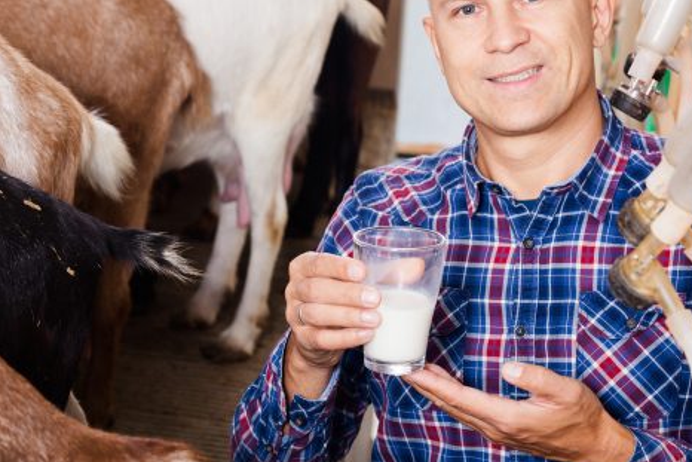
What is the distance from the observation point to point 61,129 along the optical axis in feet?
9.94

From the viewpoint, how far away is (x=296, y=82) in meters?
4.47

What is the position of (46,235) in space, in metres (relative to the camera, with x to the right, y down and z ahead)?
(-0.45, 0.01, 2.23)

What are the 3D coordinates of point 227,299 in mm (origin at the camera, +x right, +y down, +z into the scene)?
(-388, 225, 4945)

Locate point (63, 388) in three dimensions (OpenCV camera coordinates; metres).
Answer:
(-0.44, 0.24, 2.32)

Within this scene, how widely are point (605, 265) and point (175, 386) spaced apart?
8.71 ft

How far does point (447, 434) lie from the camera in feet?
5.99

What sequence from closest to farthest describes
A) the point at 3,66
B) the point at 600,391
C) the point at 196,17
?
the point at 600,391
the point at 3,66
the point at 196,17

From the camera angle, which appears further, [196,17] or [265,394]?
[196,17]

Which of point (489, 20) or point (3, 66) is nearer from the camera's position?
point (489, 20)

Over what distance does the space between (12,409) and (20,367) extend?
53 centimetres

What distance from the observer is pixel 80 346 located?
2.35 m

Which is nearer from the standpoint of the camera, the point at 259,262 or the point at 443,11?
the point at 443,11

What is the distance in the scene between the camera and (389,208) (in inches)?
76.0

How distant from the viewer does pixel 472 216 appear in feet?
6.08

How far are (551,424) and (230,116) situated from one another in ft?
9.35

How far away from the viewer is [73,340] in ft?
7.56

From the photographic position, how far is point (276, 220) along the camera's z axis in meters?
4.56

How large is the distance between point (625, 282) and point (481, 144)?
494 millimetres

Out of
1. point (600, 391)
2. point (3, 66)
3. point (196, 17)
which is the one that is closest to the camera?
point (600, 391)

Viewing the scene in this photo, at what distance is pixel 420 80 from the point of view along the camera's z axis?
7.34 meters

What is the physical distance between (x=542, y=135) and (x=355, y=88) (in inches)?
149

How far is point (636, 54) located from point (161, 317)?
314 cm
